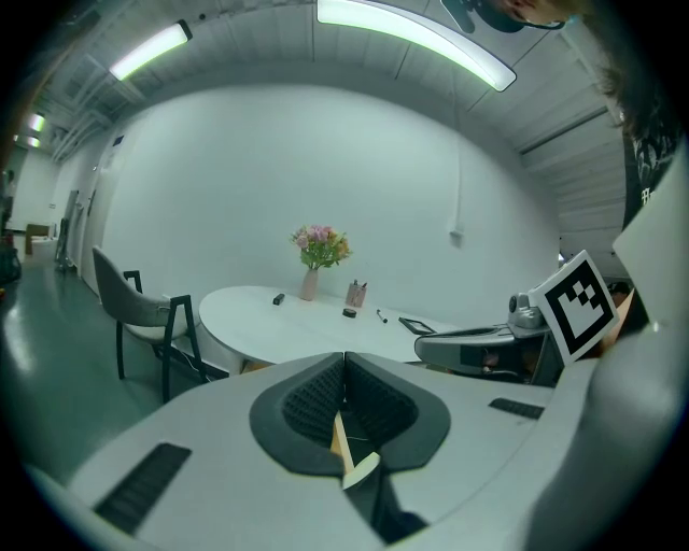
At what distance from the camera does point [313, 273] appear?
A. 66 centimeters
B. 31 centimeters
-> A
What distance separates point [406, 281] from the camera?
A. 91 centimeters
B. 187 centimeters
-> A
I'm checking: point [449, 262] further than 230 centimeters from the camera?
A. Yes
B. No
-> B
